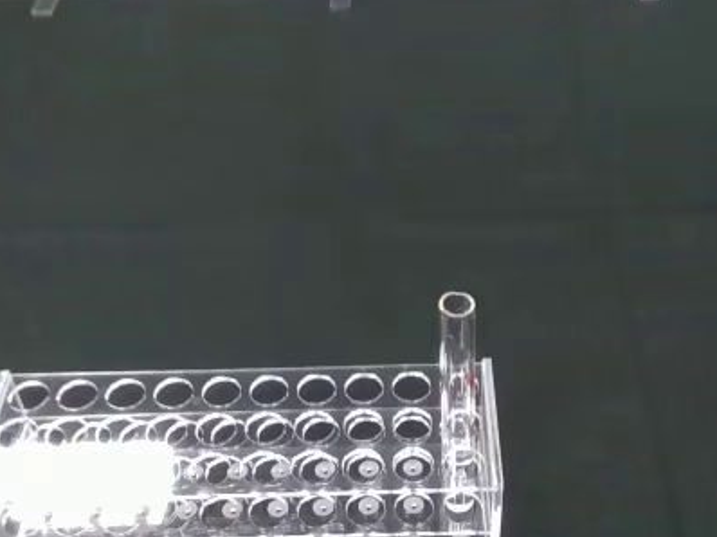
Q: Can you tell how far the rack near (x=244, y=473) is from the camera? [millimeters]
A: 545 millimeters
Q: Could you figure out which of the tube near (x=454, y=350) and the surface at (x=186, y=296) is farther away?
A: The surface at (x=186, y=296)
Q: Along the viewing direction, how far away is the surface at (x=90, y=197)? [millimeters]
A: 784 millimeters
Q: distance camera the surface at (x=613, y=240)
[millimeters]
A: 732 millimeters
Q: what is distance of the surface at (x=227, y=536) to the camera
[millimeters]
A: 540 millimeters
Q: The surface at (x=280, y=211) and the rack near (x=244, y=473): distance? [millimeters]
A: 262 millimeters
